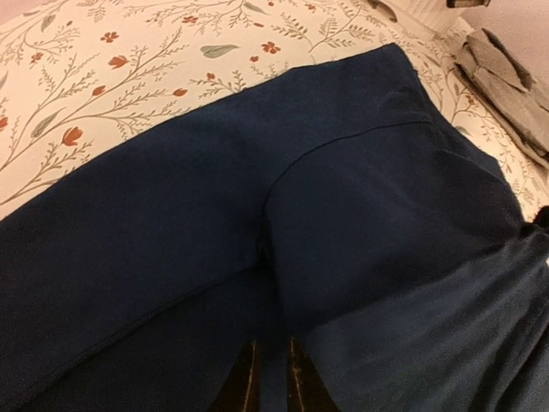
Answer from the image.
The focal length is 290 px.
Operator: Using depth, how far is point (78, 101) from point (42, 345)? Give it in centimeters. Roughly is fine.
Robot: 16 cm
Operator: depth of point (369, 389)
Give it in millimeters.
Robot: About 134 mm from the camera.
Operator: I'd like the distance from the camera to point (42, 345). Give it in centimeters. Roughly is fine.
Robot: It's 10 cm away.
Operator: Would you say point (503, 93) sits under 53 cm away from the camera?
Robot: Yes.
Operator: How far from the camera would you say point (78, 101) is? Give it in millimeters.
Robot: Roughly 168 mm from the viewpoint.
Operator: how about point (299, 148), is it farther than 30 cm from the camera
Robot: No.
